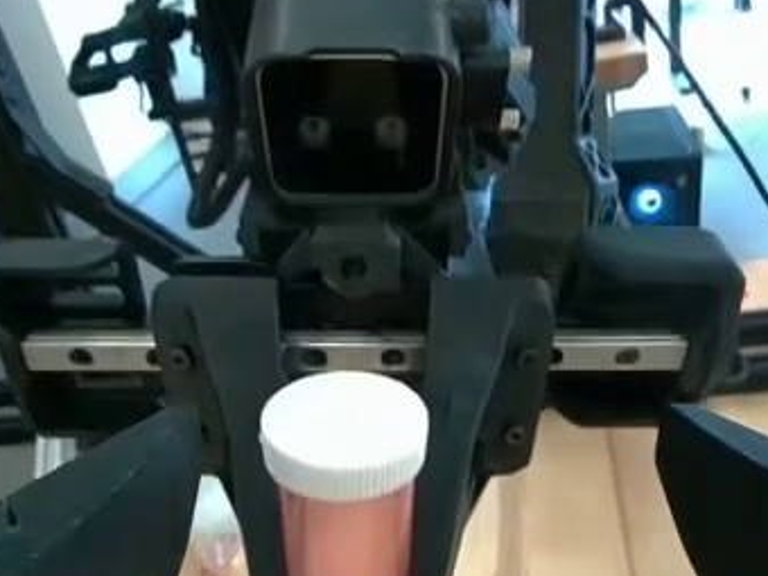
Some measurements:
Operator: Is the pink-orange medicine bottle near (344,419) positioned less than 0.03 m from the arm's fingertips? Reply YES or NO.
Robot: YES
